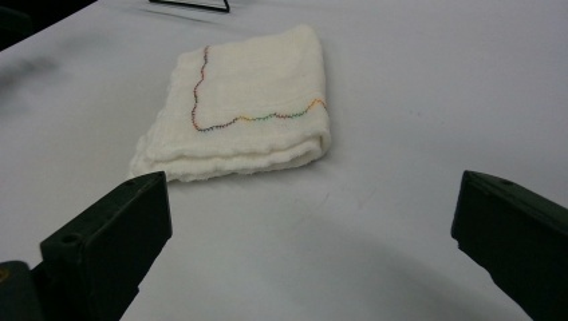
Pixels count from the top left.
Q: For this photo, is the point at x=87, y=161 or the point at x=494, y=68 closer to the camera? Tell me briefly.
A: the point at x=494, y=68
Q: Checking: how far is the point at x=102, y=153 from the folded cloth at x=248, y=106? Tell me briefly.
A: Around 13.1 cm.
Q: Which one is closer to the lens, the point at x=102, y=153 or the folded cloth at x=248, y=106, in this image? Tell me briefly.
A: That's the folded cloth at x=248, y=106.
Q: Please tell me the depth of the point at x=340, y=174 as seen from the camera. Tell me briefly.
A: The camera is 16.6 cm from the point at x=340, y=174.
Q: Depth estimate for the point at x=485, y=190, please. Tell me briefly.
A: Estimated at 7.5 cm.
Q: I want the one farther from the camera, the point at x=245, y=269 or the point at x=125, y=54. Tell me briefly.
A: The point at x=125, y=54 is more distant.
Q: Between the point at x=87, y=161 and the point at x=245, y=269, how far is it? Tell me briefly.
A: I get 17.4 cm.
